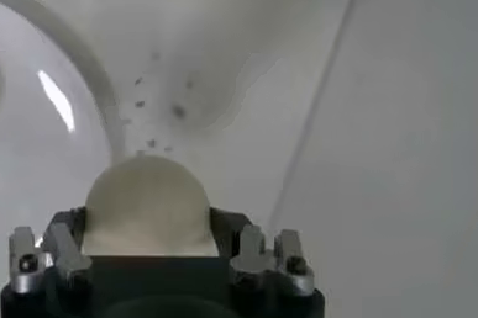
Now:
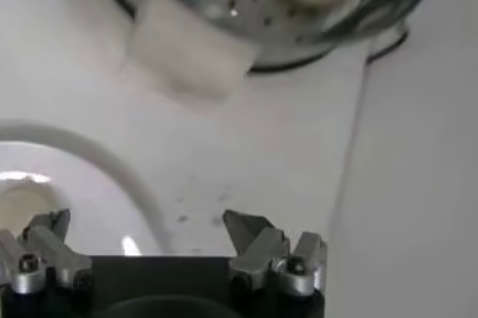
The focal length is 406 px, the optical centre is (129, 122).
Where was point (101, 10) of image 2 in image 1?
out of view
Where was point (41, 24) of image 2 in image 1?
out of view
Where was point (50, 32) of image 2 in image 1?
out of view
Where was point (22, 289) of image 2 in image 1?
on the gripper
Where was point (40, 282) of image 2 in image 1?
on the gripper
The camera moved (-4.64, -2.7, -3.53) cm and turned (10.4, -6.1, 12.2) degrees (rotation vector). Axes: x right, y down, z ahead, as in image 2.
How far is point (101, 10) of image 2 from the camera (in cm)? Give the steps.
Same point in image 1: out of view, so can't triangulate
Estimated depth ≈ 44.5 cm
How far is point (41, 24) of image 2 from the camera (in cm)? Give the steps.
Same point in image 1: out of view, so can't triangulate
Estimated depth ≈ 42.8 cm
